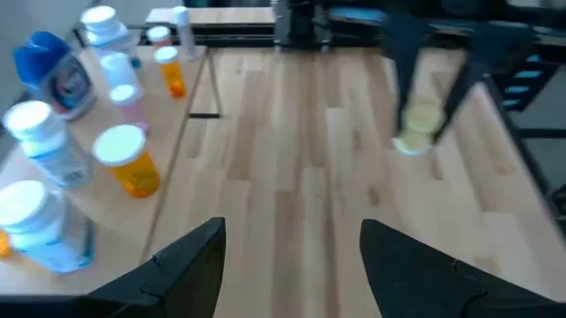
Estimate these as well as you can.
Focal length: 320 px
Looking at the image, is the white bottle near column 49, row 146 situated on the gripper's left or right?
left
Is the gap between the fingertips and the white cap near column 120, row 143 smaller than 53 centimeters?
Yep.
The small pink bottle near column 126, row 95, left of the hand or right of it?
left
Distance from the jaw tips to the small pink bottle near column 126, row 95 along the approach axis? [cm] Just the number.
25.2
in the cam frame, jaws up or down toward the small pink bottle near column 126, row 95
up
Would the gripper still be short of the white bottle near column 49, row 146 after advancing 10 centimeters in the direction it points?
Yep.
